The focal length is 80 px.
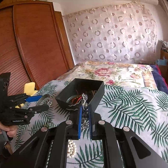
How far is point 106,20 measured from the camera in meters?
1.366

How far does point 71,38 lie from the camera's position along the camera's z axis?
202.6cm

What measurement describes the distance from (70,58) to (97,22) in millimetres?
1293

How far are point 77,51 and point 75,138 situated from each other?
7.825ft

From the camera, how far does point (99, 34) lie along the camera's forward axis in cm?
167.0

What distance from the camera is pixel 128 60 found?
5.640ft

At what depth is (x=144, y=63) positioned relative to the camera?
4.993 feet

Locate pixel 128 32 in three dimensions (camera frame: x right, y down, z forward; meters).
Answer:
(0.996, -1.190, 1.330)

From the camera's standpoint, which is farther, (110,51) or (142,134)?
(110,51)

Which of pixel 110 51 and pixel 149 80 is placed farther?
pixel 110 51

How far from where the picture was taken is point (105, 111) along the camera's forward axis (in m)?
0.232

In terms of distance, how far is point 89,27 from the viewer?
1653 mm

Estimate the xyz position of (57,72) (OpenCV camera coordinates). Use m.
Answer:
(-0.435, -0.196, 1.251)

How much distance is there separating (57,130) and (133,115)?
0.216 meters

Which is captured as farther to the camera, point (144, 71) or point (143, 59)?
point (143, 59)

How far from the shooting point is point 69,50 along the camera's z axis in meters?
2.190

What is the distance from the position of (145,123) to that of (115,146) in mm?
191
